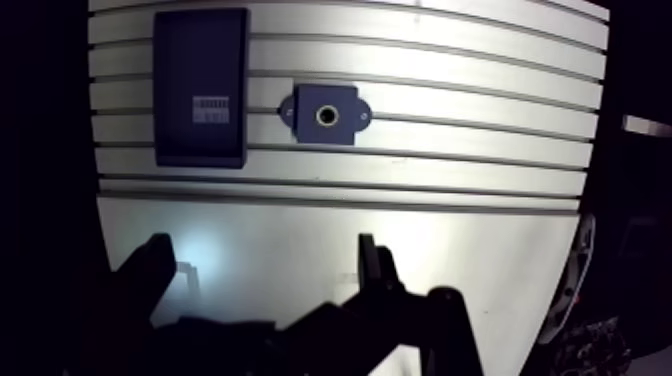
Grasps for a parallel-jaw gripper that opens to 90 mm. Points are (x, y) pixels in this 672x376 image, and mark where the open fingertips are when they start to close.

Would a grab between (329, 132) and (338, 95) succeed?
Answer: No

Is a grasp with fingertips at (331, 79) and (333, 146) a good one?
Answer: Yes

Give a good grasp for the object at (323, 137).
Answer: [[330, 147], [333, 79]]

